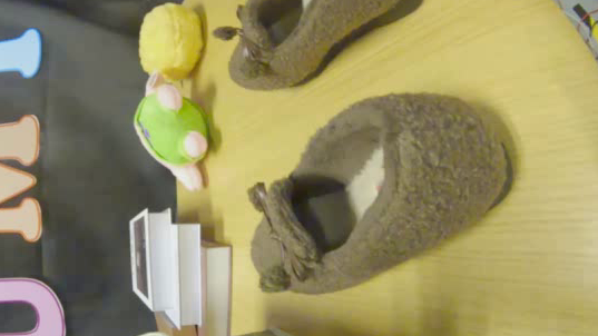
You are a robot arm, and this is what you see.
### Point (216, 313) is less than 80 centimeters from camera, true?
Yes

